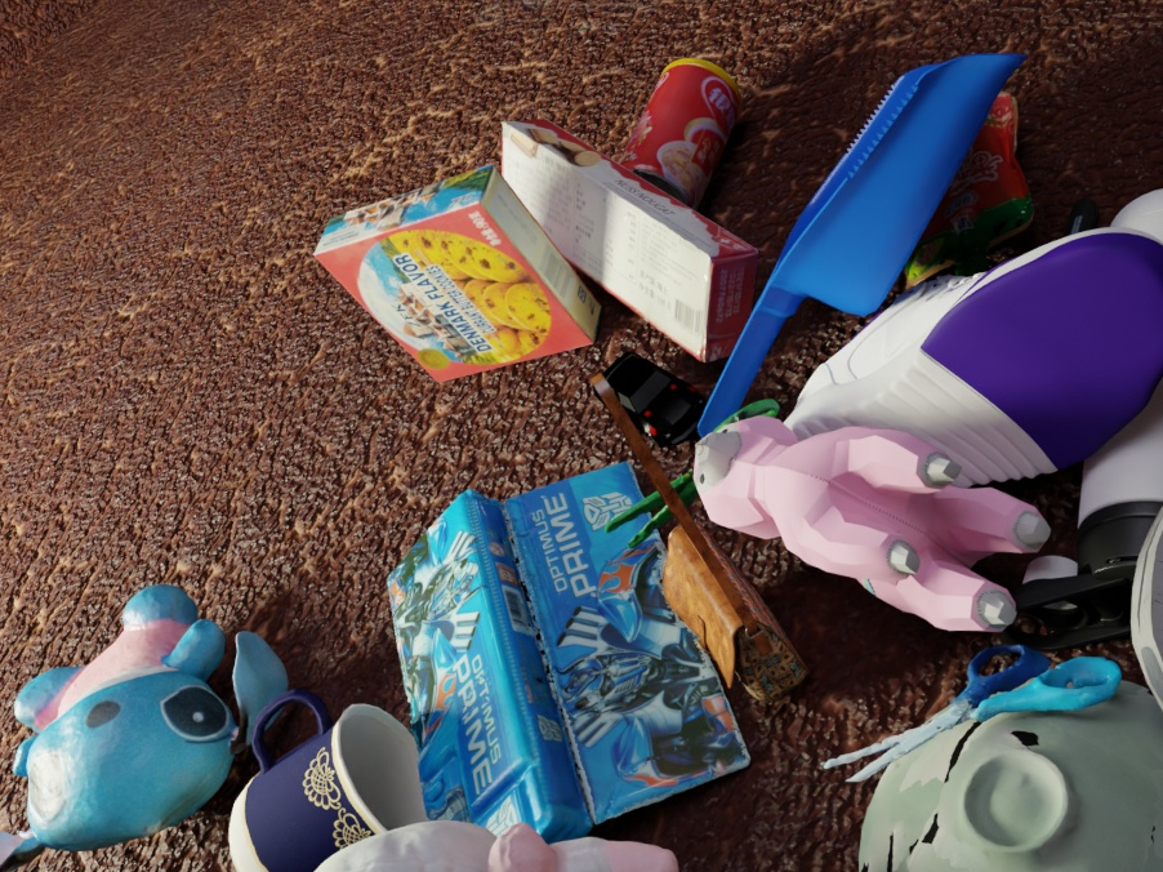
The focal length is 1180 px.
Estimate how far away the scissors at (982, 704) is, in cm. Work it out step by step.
Edges: (821, 766), (1120, 668)
True size parallel to the image plane ≈ 13.1 cm
Apparent size = √((1120 − 821)² + (766 − 668)²) = 315 px
Distance = focal length × true size ÷ apparent size = 1180 × 13.1 ÷ 315 = 49.1 cm
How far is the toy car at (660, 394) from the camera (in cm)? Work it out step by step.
Edges: (611, 364), (697, 437)
True size parallel to the image plane ≈ 7.1 cm
Apparent size = √((697 − 611)² + (437 − 364)²) = 113 px
Distance = focal length × true size ÷ apparent size = 1180 × 7.1 ÷ 113 = 74.1 cm
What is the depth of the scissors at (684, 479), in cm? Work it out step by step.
Edges: (608, 533), (764, 398)
True size parallel to the image plane ≈ 11.5 cm
Apparent size = √((764 − 608)² + (533 − 398)²) = 206 px
Distance = focal length × true size ÷ apparent size = 1180 × 11.5 ÷ 206 = 65.9 cm
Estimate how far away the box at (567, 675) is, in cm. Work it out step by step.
Edges: (468, 491), (604, 822)
True size parallel to the image plane ≈ 19.7 cm
Apparent size = √((604 − 468)² + (822 − 491)²) = 358 px
Distance = focal length × true size ÷ apparent size = 1180 × 19.7 ÷ 358 = 64.9 cm
